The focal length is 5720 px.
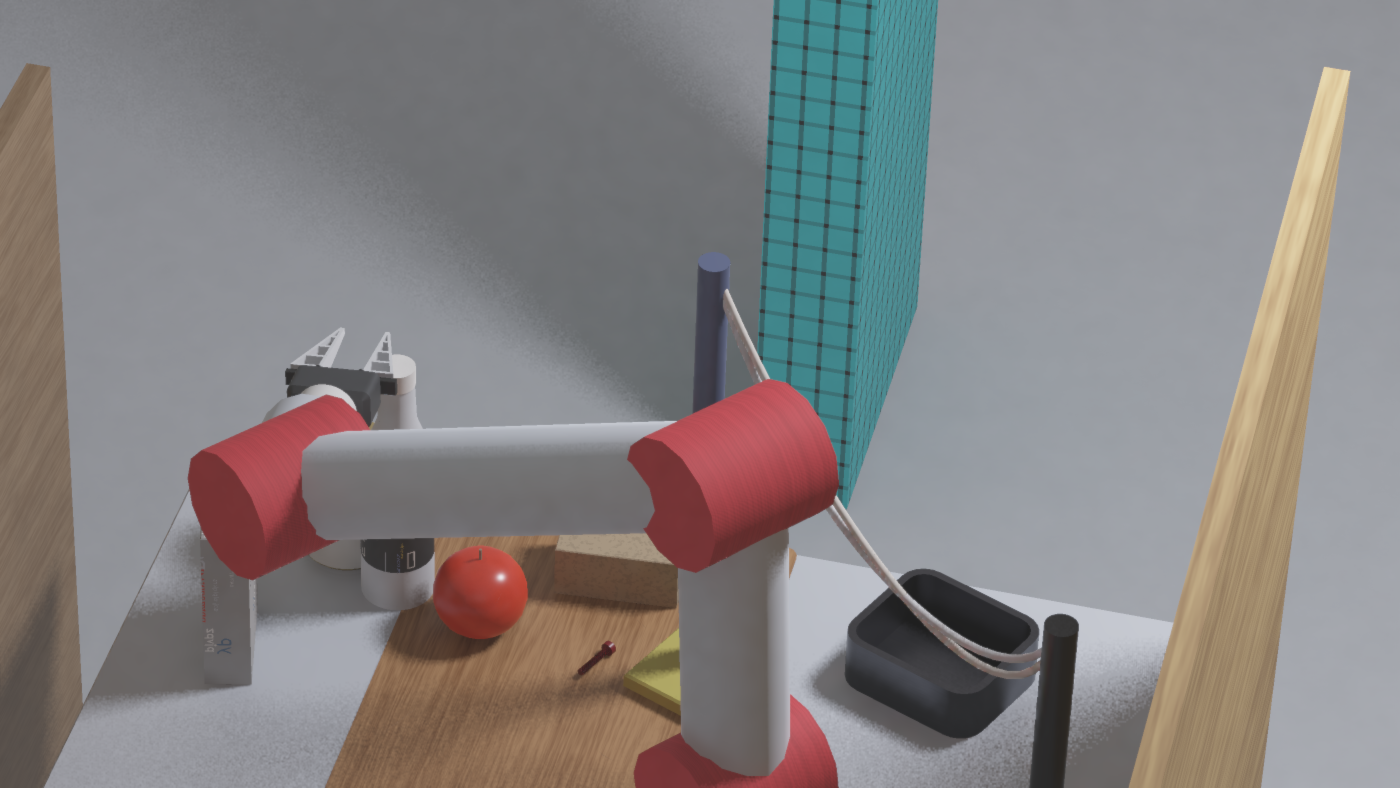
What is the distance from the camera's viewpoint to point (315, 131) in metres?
6.568

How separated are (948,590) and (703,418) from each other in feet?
2.051

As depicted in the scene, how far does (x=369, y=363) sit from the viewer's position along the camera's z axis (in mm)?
4419

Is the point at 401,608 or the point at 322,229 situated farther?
the point at 322,229

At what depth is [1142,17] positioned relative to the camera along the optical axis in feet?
22.289

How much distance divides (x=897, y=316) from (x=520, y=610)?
5.363 ft

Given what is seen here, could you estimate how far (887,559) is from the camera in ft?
19.722

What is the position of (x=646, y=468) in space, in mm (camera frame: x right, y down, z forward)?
(-38, 53, 4079)

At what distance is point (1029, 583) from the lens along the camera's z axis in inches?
235.75

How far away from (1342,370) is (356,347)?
108.1cm

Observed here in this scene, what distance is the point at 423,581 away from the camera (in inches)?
183.49

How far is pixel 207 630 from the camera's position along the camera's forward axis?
4555 millimetres

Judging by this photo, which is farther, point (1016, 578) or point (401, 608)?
point (1016, 578)

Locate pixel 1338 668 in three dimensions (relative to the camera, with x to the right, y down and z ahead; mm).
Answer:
(658, 283, 5898)

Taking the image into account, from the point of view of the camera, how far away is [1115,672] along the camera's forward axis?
463.6 centimetres

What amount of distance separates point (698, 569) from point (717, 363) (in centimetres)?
36.7

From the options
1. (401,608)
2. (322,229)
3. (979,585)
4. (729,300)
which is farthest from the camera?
(322,229)
